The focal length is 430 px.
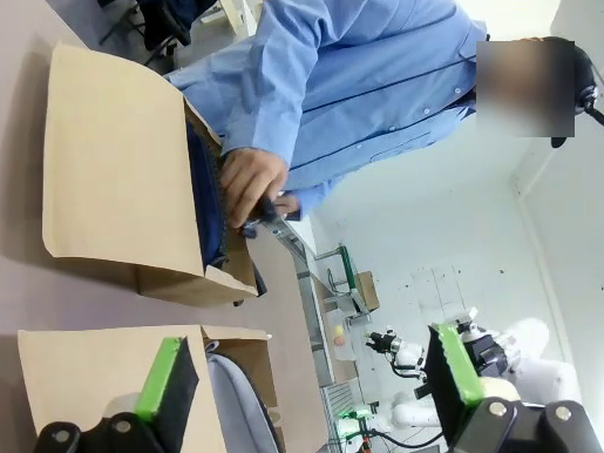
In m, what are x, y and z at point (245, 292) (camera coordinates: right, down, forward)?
(-0.075, 0.089, 0.563)

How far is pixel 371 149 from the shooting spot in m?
0.84

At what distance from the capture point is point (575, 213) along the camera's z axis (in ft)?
10.68

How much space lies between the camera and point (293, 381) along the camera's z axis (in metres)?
0.95

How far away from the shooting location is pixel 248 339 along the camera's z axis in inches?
20.99

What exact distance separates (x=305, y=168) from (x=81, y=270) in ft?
1.80

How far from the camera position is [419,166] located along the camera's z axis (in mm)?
4067

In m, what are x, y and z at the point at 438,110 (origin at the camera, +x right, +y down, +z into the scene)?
(0.268, -0.227, 0.789)

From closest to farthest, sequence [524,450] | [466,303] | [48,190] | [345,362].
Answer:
[524,450], [48,190], [345,362], [466,303]

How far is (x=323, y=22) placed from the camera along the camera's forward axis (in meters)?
0.63

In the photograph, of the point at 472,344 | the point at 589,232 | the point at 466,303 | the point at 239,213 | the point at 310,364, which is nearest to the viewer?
the point at 239,213

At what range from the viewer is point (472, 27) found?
71.5 cm

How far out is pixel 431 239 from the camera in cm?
420.1

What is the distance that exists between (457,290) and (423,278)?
36.0 centimetres

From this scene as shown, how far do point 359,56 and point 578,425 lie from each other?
0.71m

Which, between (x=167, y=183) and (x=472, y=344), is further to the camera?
(x=472, y=344)

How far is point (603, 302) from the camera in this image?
9.634 ft

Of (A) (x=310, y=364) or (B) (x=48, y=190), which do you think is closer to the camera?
(B) (x=48, y=190)

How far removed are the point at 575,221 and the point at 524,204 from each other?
37.09 inches

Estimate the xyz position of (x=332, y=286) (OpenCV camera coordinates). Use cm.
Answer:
(19.3, 38.3, 268.1)

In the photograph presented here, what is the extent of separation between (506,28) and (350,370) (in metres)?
2.89

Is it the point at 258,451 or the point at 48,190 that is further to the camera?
the point at 258,451

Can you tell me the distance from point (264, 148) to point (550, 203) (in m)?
4.00
